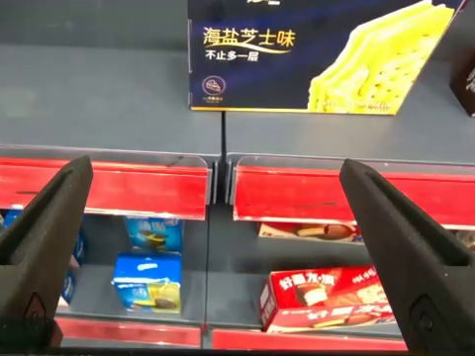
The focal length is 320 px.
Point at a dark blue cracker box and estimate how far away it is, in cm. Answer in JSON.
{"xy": [306, 54], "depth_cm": 22.2}
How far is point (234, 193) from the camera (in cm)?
23.6
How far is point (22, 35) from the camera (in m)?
0.334
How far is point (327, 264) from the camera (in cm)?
60.0
